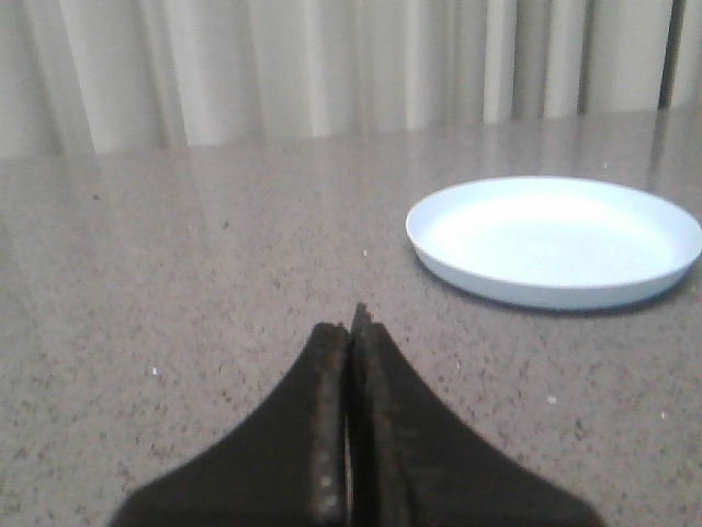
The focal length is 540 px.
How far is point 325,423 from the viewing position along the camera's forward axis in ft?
0.254

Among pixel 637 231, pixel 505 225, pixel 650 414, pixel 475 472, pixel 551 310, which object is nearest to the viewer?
pixel 475 472

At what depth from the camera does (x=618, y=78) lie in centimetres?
75.4

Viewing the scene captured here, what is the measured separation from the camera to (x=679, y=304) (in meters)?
0.295

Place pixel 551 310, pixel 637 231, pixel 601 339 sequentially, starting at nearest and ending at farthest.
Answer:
pixel 601 339
pixel 551 310
pixel 637 231

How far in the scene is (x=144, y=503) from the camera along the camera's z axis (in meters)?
0.056

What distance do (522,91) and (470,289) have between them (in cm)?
52.9

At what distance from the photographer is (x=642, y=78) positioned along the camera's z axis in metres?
0.743

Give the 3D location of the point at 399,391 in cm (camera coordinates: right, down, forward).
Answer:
(0.8, 2.5, 8.8)

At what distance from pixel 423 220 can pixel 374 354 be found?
303 mm

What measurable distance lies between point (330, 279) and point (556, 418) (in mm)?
168

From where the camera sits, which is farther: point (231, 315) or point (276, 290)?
point (276, 290)

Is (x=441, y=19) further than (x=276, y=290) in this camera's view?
Yes

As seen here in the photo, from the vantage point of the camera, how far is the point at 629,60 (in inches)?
29.19

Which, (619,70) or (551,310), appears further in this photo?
(619,70)

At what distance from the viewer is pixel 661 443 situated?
0.206 metres

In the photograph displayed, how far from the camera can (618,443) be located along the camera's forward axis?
20.8 cm

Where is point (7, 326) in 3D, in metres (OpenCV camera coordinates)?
(-0.206, 0.052, 0.324)

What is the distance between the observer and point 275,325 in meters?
0.302

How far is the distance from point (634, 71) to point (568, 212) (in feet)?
1.440

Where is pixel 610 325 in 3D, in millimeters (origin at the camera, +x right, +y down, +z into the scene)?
(134, 45, 282)

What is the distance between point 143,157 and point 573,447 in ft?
2.119

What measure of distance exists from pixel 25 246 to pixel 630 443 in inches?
17.62
